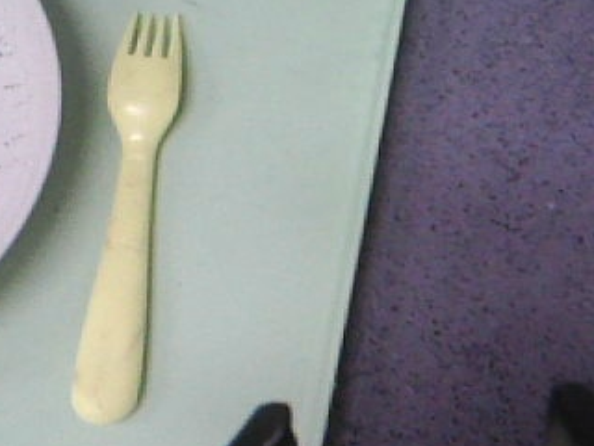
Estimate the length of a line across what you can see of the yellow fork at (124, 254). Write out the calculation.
Actual size ≈ 15.5 cm
Opposite edges: (105, 422), (152, 16)
Apparent size = √((152 - 105)² + (422 - 16)²) = 409 px
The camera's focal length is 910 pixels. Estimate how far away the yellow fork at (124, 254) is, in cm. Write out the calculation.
Distance from the camera = focal length · actual size / apparent size = 910 · 15.5 / 409 = 34.5 cm
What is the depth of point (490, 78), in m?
0.378
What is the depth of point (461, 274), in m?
0.351
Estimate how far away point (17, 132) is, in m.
0.335
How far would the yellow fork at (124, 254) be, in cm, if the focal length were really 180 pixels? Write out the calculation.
Distance from the camera = focal length · actual size / apparent size = 180 · 15.5 / 409 = 6.8 cm
